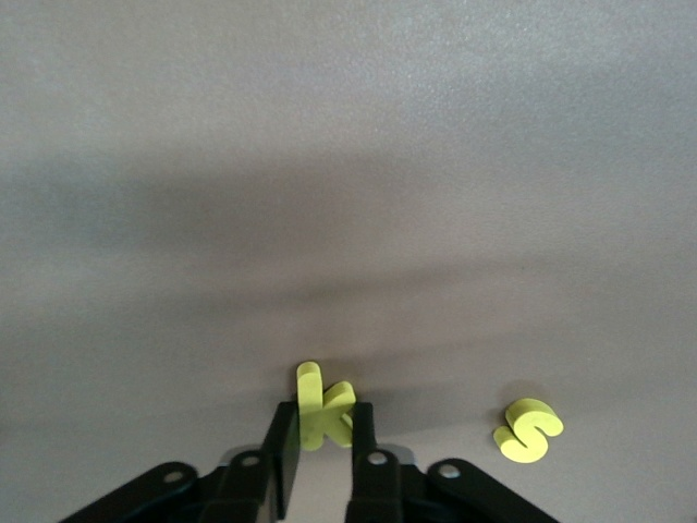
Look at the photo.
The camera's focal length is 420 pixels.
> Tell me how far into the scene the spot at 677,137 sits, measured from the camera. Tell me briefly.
Estimated at 13.6 centimeters.
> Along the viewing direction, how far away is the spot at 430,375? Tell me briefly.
Its depth is about 15.8 centimeters.
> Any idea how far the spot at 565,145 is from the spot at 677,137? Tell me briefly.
3.7 centimeters or so.
